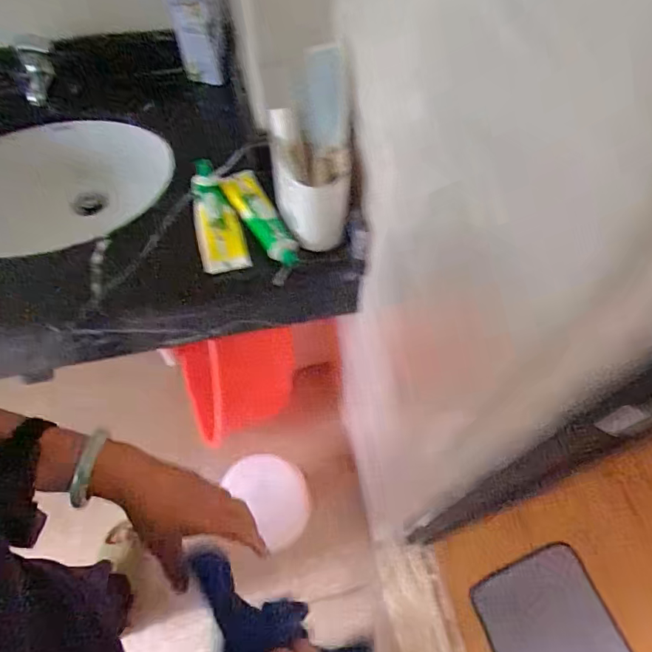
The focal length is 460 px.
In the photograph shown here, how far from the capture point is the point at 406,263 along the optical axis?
95.1 centimetres

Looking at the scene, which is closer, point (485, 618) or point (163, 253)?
point (163, 253)

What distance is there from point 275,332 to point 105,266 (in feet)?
1.79

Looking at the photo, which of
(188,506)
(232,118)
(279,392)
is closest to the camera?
(188,506)

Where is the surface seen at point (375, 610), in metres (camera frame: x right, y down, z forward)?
(0.121, 0.689, 1.114)

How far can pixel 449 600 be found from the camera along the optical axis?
1141 millimetres

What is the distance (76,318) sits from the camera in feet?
2.20

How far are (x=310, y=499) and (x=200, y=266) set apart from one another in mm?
891

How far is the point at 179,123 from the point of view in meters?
1.03

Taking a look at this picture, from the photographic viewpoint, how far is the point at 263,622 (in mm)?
332

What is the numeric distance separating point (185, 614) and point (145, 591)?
119 millimetres

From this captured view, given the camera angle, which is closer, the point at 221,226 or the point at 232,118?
the point at 221,226

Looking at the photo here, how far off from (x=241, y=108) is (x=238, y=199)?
1.154 feet

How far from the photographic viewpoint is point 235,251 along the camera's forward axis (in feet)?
2.14

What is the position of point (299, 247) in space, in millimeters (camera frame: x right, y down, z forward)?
(-36, -109, 639)

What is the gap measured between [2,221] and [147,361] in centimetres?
44.1

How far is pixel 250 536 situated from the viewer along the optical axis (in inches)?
17.80

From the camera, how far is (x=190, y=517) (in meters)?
0.43

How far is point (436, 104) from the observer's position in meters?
0.73

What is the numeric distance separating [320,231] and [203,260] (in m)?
0.17

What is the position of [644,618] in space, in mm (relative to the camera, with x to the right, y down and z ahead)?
(1045, 960, 1514)

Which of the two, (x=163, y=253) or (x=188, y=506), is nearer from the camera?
(x=188, y=506)

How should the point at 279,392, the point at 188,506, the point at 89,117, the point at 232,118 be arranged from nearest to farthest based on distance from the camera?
the point at 188,506 → the point at 89,117 → the point at 232,118 → the point at 279,392
